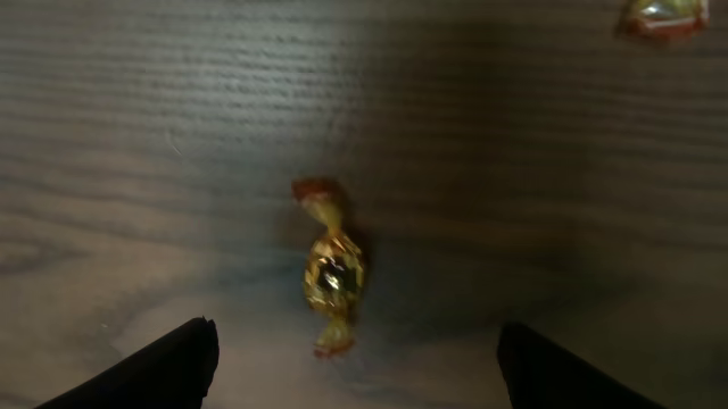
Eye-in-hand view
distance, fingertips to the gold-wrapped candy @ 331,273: 2.0 cm
